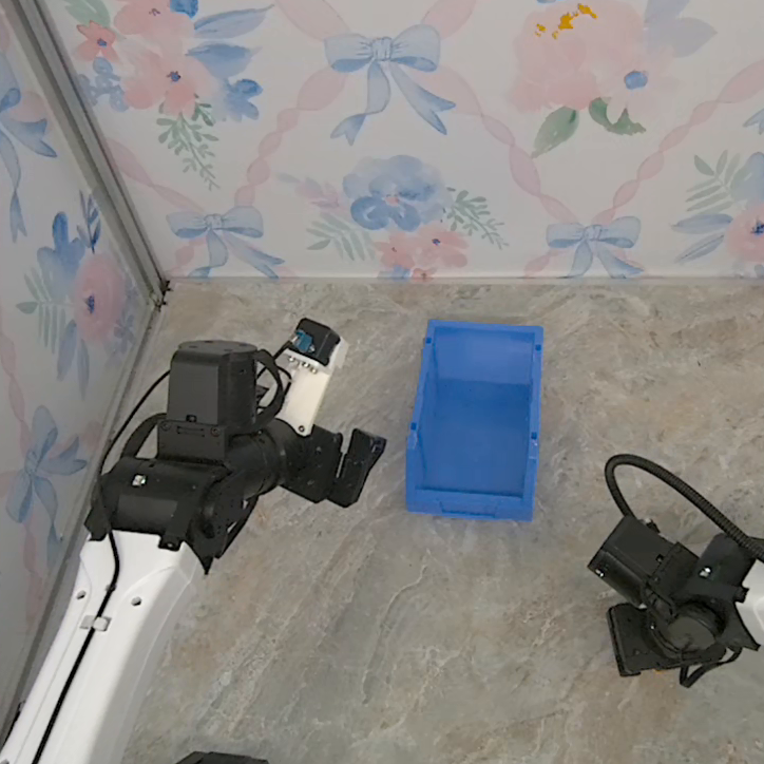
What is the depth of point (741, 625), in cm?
59.9
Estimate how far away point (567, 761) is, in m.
0.81
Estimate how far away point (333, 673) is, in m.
0.86
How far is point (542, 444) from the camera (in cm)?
104.3
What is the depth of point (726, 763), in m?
0.81
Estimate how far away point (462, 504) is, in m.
0.94
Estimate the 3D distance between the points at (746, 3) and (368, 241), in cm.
60.5
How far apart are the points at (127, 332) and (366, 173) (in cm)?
45.0
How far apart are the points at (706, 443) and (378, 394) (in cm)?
45.0
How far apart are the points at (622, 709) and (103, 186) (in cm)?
93.9
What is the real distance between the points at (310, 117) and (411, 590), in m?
0.62
